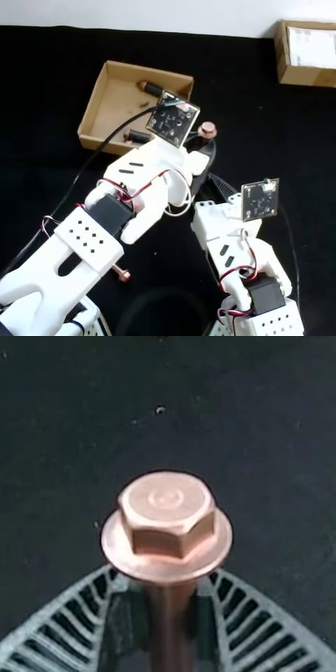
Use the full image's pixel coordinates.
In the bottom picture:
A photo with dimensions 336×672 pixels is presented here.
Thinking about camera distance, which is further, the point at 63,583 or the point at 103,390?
the point at 103,390

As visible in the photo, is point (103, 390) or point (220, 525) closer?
point (220, 525)

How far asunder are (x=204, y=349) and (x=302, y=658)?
13.58 inches

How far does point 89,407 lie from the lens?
372mm

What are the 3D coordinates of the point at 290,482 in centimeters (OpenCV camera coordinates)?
(6.9, -1.2, 35.0)

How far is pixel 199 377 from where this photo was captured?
1.305ft

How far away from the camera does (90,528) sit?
32.1 centimetres

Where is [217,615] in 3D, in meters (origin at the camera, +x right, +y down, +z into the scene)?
(0.008, 0.019, 0.106)

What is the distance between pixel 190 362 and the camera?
0.404 meters

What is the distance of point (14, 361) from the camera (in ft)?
1.282

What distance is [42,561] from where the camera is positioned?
1.008 feet

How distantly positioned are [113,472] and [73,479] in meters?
0.021

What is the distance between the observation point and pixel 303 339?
0.430 metres

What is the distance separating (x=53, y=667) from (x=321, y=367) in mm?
359

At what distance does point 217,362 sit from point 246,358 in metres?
0.021

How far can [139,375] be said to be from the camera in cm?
39.4

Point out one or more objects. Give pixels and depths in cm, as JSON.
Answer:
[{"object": "bolt", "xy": [166, 524], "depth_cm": 10.4}]
